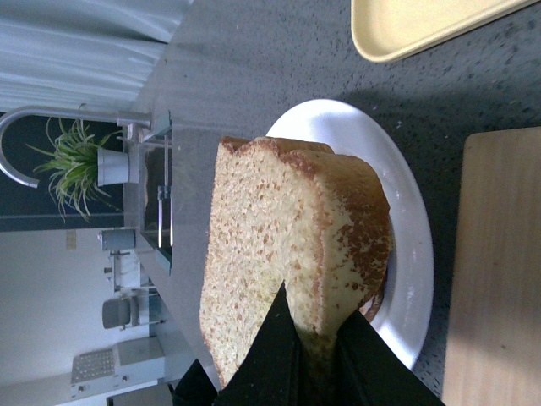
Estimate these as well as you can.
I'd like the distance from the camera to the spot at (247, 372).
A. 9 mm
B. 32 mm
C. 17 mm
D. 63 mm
D. 63 mm
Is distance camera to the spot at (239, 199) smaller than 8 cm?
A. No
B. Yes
A. No
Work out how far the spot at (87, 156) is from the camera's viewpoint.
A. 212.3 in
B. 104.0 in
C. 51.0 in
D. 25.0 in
C. 51.0 in
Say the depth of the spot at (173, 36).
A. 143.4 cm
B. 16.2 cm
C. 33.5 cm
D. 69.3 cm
D. 69.3 cm
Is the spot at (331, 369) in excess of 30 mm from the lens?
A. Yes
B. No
A. Yes
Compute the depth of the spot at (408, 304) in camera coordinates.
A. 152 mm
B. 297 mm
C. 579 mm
A. 152 mm
